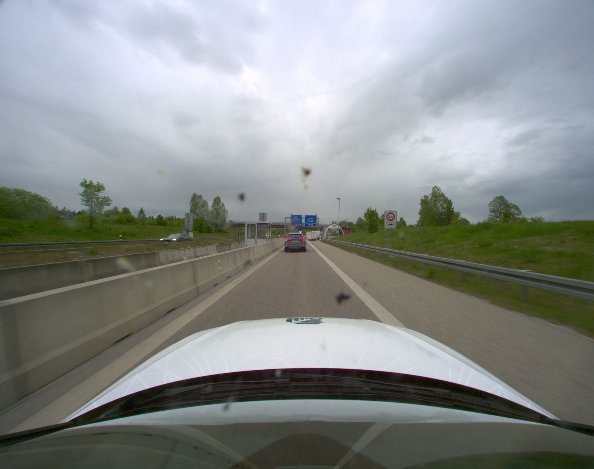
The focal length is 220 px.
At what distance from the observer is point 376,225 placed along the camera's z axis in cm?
4756

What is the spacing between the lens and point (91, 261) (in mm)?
6936

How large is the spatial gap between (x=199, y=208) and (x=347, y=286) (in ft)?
272

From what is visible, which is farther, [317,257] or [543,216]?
[543,216]

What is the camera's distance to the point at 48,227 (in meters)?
26.2

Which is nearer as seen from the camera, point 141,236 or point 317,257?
point 317,257

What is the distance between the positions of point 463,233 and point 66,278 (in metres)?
21.1

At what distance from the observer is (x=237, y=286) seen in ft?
21.8

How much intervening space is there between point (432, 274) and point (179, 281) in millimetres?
7599

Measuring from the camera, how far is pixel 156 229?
168 feet

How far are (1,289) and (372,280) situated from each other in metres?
9.13

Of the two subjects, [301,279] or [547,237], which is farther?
[547,237]

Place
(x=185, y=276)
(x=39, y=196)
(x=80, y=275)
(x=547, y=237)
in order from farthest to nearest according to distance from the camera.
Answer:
(x=39, y=196), (x=547, y=237), (x=80, y=275), (x=185, y=276)

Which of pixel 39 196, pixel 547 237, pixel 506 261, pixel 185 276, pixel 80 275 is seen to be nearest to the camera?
pixel 185 276

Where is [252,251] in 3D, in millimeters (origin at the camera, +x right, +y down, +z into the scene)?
(-2700, 977, 12309)

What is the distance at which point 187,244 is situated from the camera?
1431 centimetres

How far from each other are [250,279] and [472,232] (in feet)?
53.0

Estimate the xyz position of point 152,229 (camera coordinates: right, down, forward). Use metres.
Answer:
(-32.73, -0.80, 48.97)

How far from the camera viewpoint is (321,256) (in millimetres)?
15707

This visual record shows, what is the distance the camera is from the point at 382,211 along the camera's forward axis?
18.6m

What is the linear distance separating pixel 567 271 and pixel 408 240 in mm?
15757

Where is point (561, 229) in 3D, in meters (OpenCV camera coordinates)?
(12.68, -0.17, 10.82)

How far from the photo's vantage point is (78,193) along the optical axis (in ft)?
97.9
